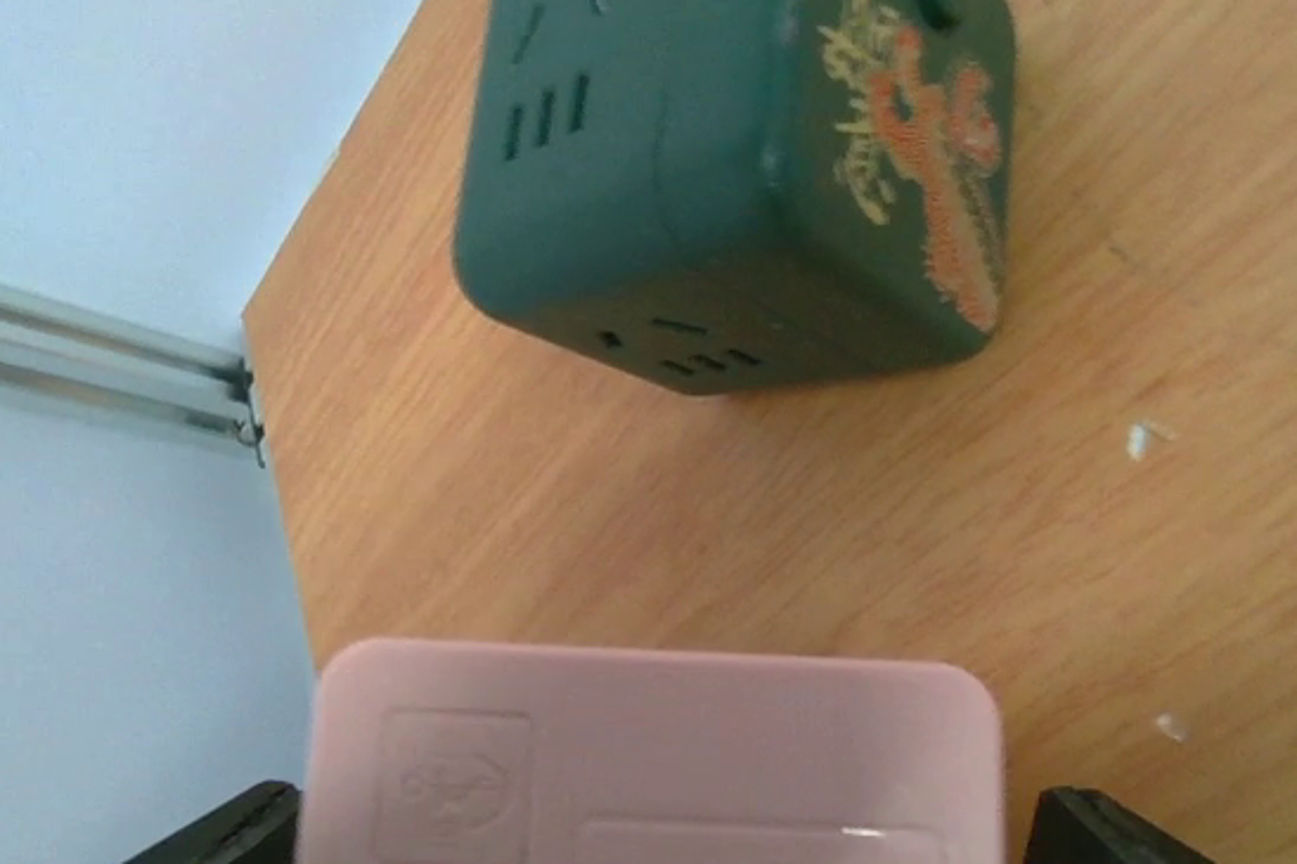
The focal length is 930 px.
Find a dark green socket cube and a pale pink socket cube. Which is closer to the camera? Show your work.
Dark green socket cube: pixel (730, 166), depth: about 9.4 cm
Pale pink socket cube: pixel (661, 756), depth: about 7.2 cm
Depths: 7.2 < 9.4
Answer: pale pink socket cube
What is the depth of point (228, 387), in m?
0.36
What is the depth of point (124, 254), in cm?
31.1
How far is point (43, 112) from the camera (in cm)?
26.7
